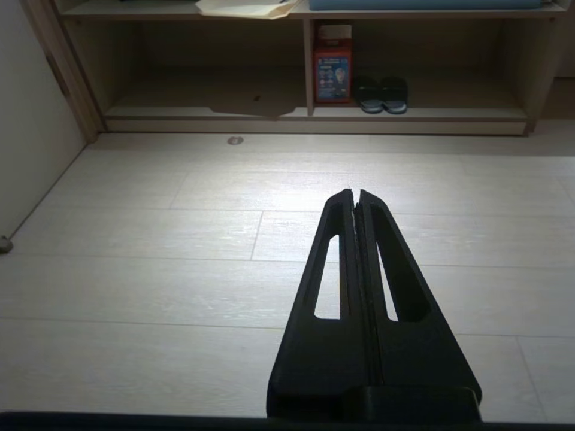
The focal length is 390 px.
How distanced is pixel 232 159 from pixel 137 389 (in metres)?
0.81

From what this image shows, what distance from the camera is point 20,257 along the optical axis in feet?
3.61

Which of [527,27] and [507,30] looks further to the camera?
[507,30]

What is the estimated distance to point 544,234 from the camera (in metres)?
1.00

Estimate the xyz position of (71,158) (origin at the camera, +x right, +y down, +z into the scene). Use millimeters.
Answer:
(-750, -201, 1426)

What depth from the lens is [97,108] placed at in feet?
4.96

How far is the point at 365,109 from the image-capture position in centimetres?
141.1

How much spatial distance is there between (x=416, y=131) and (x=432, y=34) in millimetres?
542

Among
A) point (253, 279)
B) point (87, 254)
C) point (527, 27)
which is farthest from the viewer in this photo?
point (527, 27)

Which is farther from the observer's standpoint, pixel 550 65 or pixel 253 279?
pixel 550 65

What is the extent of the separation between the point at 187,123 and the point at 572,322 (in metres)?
1.36

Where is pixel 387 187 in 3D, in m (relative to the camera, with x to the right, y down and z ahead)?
(0.315, -0.089, 1.200)

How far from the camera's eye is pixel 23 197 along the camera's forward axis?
3.992 feet

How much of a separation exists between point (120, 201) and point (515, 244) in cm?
115.3

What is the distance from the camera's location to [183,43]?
1.79 meters

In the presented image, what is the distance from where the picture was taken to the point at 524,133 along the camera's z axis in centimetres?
136.4

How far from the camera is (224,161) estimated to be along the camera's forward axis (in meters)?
1.37

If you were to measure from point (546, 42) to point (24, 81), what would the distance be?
1.64 metres

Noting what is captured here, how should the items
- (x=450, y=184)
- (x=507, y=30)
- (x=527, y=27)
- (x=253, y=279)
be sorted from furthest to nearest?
(x=507, y=30), (x=527, y=27), (x=450, y=184), (x=253, y=279)

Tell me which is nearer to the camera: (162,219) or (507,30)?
(162,219)

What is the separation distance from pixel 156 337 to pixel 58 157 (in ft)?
2.69

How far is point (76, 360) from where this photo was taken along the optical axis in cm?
85.5

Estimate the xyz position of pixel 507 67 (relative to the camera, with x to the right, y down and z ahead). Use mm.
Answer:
(893, -604, 1507)
